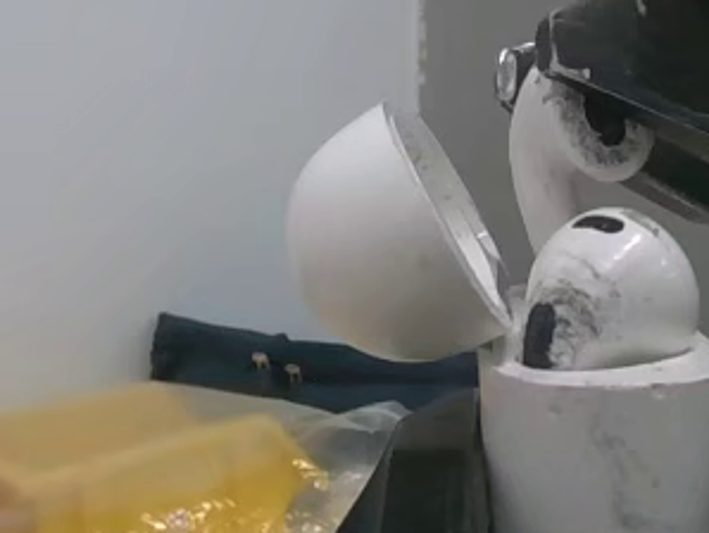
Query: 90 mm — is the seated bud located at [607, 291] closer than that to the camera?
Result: Yep.
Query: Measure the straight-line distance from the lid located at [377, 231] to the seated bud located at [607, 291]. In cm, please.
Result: 1.8 cm.
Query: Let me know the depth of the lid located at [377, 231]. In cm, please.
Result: 7.3 cm.
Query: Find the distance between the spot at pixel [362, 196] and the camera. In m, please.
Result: 0.073 m.
